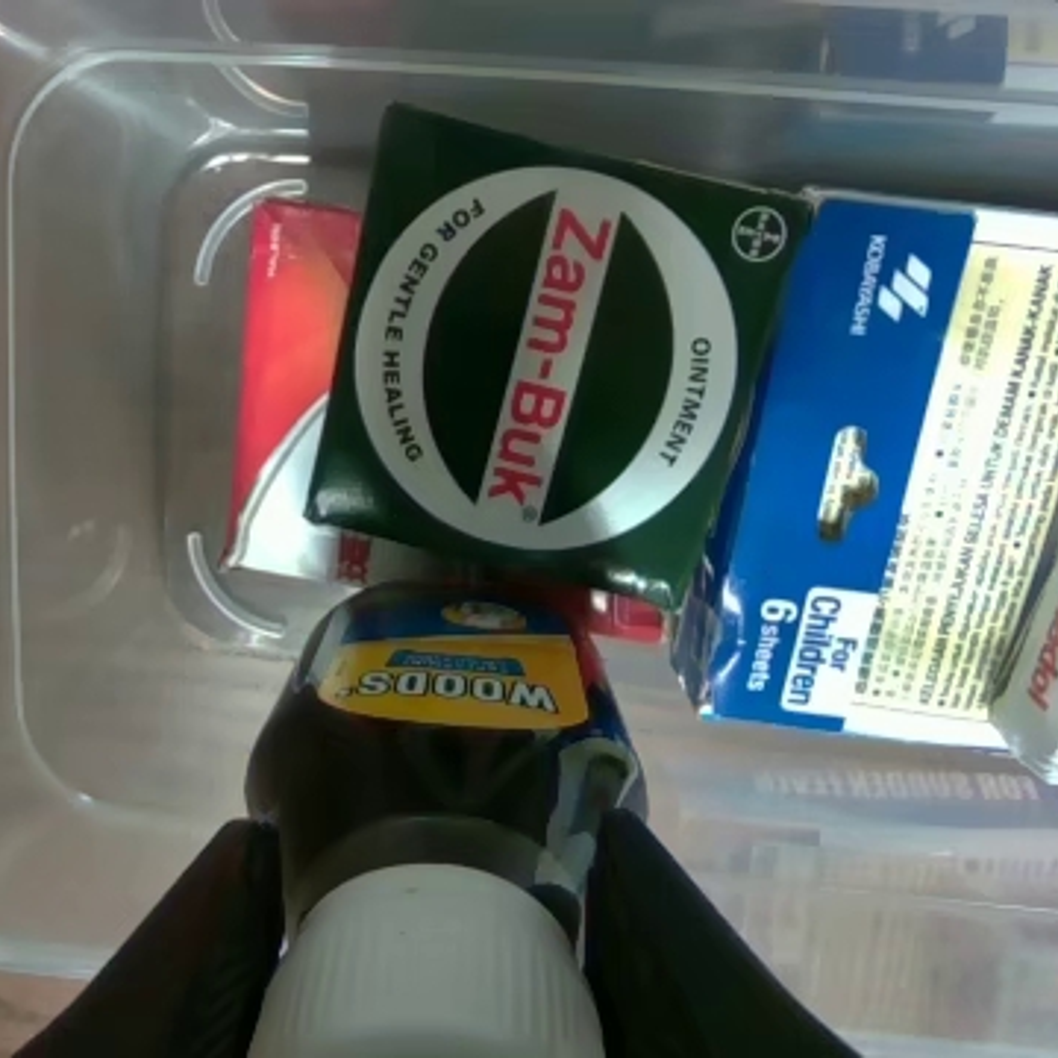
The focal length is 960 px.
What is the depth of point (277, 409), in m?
0.171
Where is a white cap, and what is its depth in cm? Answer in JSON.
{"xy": [433, 968], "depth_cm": 7.5}
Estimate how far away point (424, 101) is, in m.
0.191
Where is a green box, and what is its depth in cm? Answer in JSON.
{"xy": [568, 274], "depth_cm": 13.6}
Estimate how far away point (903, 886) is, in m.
0.226
